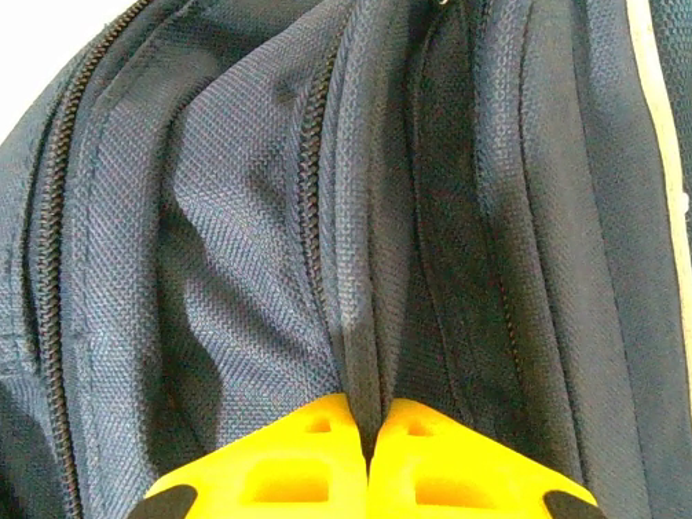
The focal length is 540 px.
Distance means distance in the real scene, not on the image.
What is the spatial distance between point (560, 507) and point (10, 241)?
3.99 inches

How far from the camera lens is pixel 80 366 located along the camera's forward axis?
96 mm

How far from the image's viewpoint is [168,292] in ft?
0.325

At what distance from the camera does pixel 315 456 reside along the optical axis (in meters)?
0.072

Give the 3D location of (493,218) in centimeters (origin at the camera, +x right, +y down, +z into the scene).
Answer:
(2.7, -0.7, 9.6)

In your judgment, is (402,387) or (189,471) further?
(402,387)

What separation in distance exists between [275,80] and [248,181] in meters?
0.019

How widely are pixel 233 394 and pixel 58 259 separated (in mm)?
40

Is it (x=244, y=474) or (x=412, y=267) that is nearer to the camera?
(x=244, y=474)

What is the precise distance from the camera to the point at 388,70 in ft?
0.297

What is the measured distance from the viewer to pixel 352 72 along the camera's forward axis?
0.082 metres

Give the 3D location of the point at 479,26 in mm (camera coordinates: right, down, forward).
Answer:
(25, -43, 99)

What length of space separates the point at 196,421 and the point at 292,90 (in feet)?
0.206

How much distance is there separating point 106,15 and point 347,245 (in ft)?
0.446

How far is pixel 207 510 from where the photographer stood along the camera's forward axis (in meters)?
0.061

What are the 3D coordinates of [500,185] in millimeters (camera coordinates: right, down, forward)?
(27, -13, 94)

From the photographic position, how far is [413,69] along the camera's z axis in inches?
3.98

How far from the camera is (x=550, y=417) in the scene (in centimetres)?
9.7

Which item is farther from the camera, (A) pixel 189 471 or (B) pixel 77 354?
(B) pixel 77 354

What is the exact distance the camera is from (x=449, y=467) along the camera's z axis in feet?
0.233
